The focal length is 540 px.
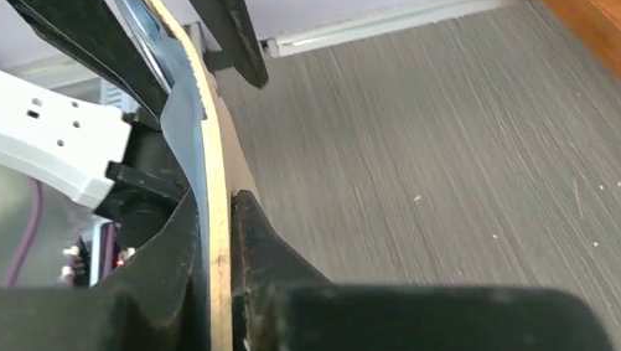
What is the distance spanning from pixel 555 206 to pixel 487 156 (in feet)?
0.227

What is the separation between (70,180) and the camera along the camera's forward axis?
0.352m

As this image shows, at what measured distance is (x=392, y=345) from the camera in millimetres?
34

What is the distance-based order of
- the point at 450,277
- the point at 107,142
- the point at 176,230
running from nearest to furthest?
the point at 176,230 → the point at 107,142 → the point at 450,277

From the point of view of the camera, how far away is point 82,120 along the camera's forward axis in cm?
35.7

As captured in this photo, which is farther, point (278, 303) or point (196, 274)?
point (196, 274)

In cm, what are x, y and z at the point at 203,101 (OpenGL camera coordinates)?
(-2.4, 1.7, -11.8)

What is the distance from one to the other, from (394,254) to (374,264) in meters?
0.019

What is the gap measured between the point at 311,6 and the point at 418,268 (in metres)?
0.377

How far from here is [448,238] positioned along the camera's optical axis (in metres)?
0.476

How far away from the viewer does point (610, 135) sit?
519 millimetres

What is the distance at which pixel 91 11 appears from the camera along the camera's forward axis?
0.150 m

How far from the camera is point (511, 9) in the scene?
62.4cm

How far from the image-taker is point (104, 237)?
1.645 ft

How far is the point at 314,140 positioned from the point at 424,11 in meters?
0.234

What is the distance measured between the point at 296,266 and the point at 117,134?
0.309 metres

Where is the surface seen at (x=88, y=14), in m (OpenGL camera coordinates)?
(-0.066, 0.048, -0.150)

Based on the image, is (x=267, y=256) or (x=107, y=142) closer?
(x=267, y=256)

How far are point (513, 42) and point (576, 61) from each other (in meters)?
0.062

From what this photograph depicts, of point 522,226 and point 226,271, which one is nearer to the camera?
point 226,271

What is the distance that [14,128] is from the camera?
326 mm

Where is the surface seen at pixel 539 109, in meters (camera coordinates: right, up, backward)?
(0.215, 0.064, -0.543)

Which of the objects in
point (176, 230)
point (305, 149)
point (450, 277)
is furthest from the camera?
point (305, 149)
